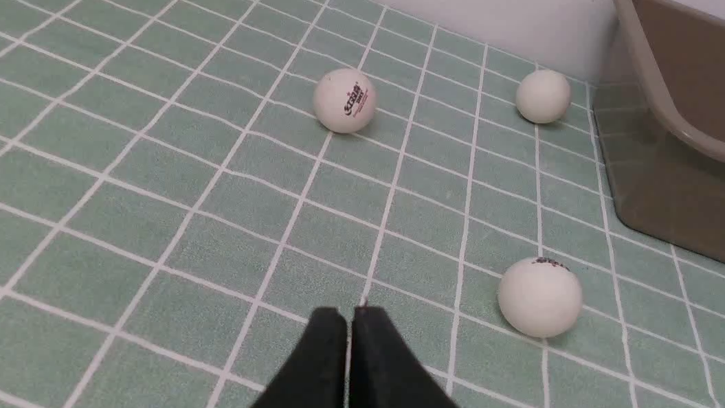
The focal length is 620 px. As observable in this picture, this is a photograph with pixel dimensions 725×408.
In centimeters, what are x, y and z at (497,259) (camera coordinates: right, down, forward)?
(7.9, 3.3, 36.7)

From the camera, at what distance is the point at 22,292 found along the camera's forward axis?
9.92 inches

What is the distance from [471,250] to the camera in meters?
0.37

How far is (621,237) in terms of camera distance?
1.405 ft

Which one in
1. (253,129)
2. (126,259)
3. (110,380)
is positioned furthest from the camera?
(253,129)

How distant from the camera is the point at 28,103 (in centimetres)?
32.9

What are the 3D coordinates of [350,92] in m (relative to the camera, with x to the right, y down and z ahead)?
(-0.007, -0.069, 0.382)

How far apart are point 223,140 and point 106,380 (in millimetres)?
163

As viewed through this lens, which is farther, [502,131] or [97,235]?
[502,131]

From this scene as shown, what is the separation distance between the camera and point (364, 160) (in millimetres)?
394

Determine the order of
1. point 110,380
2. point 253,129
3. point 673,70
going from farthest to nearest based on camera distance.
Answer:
point 673,70 > point 253,129 > point 110,380

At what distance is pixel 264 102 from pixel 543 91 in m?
0.21

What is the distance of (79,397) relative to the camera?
231 mm

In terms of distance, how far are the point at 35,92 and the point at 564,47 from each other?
43.4 centimetres

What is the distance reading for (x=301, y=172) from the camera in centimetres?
36.5

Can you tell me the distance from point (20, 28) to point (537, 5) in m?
0.40

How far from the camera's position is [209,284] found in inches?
11.29

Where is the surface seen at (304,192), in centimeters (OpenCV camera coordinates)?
(-3.3, -0.6, 35.3)

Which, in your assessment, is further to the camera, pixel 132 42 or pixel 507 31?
pixel 507 31

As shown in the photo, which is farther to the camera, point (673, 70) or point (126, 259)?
point (673, 70)

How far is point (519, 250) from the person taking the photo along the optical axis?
381 mm

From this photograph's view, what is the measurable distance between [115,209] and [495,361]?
0.20 meters

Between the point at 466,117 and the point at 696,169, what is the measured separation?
15.9cm
